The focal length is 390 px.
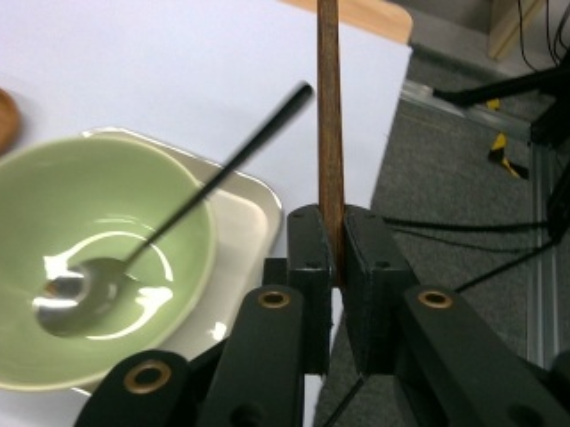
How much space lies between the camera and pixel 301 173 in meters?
0.288

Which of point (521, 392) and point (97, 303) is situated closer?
point (521, 392)

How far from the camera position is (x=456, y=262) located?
3.230 ft

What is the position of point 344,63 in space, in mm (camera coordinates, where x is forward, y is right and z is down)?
(352, 55, -138)

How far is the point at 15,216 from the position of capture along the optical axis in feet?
0.656

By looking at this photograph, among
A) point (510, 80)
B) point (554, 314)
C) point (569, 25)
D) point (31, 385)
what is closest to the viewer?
point (31, 385)

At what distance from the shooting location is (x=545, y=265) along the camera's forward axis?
3.302 ft

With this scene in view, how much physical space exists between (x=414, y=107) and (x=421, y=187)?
30.7cm

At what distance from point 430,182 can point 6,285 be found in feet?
3.461

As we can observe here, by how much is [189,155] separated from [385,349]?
0.213 meters

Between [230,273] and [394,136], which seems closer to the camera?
[230,273]

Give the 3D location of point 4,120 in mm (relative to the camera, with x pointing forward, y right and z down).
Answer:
(273, -195, -65)

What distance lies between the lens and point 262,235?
25.8 cm

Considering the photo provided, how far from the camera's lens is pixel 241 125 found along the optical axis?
30.1 cm

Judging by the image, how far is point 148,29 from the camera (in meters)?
0.340

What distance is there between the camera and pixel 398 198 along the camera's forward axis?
41.26 inches

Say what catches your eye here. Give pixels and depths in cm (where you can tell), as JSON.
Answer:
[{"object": "spoon", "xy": [88, 289], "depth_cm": 20.6}, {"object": "brown wooden chopstick", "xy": [328, 107]}]

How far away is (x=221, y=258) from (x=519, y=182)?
3.799 feet
